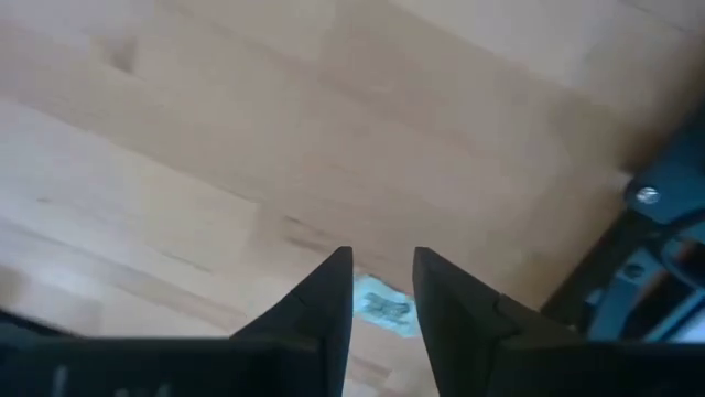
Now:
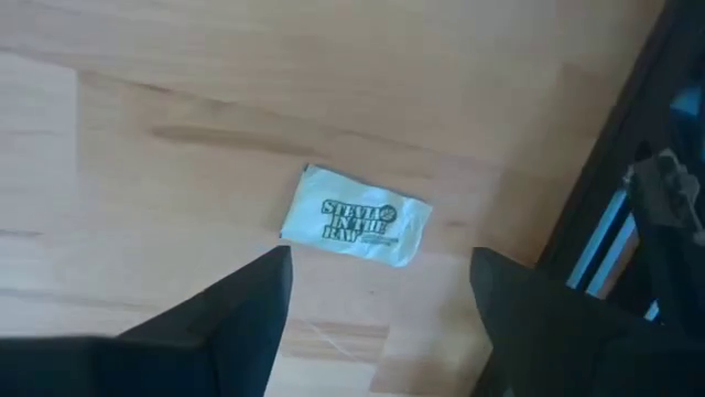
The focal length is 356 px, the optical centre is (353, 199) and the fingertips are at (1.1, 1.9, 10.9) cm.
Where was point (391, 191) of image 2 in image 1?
[408, 297]
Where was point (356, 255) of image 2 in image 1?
[380, 324]
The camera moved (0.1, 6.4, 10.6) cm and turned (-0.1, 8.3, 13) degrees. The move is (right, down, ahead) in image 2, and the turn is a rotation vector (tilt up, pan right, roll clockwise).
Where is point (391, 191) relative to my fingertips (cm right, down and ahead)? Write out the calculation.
Same point in image 1: (408, 297)
Lens distortion: small
Without the rotation = (408, 297) rotated by (0.1, -8.3, -13) degrees = (377, 286)
Shift in y = 286 − 191 = 95 px
Pixels from centre = 286 − 199 = 87 px
Depth = (focal length × move down − pixels from centre × move ahead) / shift = (356 × 6.4 − 87 × 10.6) / 95 = (2278.4 − 922.2) / 95 = 1356.2 / 95 = 14.3 cm
Right of the camera = (x − centre x) × depth / focal length = (391 − 353) × 14.3 / 356 = 1.5 cm
Down from the camera = (y − centre y) × depth / focal length = (191 − 199) × 14.3 / 356 = -0.3 cm
Offset = (right, down, depth) − fingertips = (1.5, -0.3, 14.3) − (1.1, 1.9, 10.9) = (0.4, -2.2, 3.4) cm
If I closed now, would that point be between the fingertips? no
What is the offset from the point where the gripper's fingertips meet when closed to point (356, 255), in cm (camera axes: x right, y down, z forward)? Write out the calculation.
Same point in image 1: (380, 324)
Lens distortion: small
Without the rotation = (380, 324) rotated by (0.1, -8.3, -13) degrees = (356, 319)
Shift in y = 319 − 255 = 64 px
Pixels from centre = 319 − 199 = 120 px
Depth = (focal length × move down − pixels from centre × move ahead) / shift = (356 × 6.4 − 120 × 10.6) / 64 = (2278.4 − 1272) / 64 = 1006.4 / 64 = 15.7 cm
Right of the camera = (x − centre x) × depth / focal length = (356 − 353) × 15.7 / 356 = 0.1 cm
Down from the camera = (y − centre y) × depth / focal length = (255 − 199) × 15.7 / 356 = 2.5 cm
Offset = (right, down, depth) − fingertips = (0.1, 2.5, 15.7) − (1.1, 1.9, 10.9) = (-1.0, 0.6, 4.8) cm
If I closed now, would that point be between the fingertips? no
